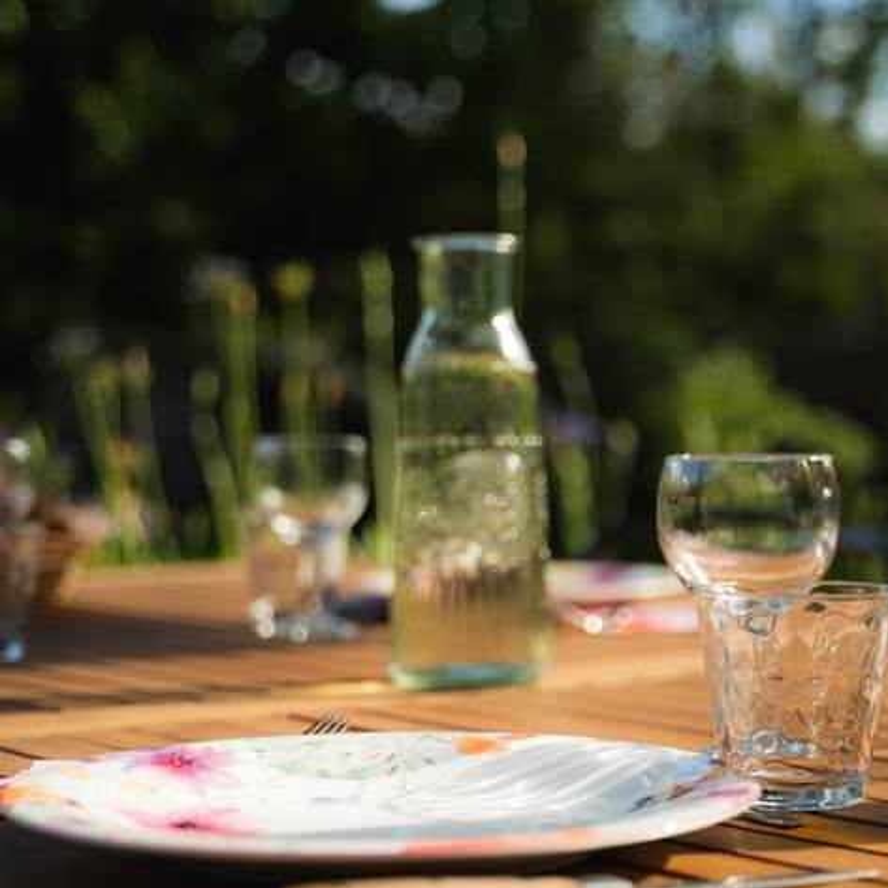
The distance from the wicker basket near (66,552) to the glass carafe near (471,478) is 1.7 ft.
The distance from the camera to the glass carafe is 4.9 ft.
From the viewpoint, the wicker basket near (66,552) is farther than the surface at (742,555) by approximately 2.0 ft.
